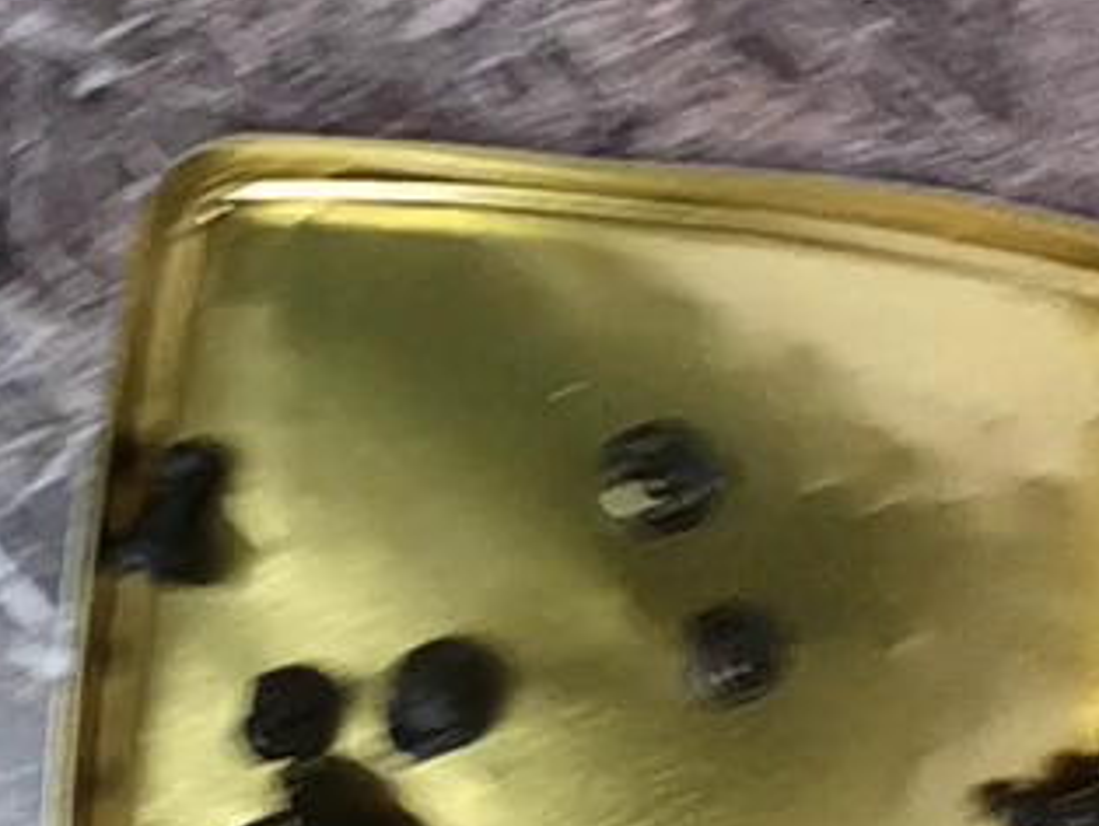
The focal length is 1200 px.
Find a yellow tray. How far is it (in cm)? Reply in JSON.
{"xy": [950, 393], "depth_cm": 18.3}
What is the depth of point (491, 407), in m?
0.192
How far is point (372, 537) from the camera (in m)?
0.192
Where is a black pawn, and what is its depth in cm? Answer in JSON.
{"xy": [453, 684], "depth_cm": 18.7}
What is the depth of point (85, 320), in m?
0.203
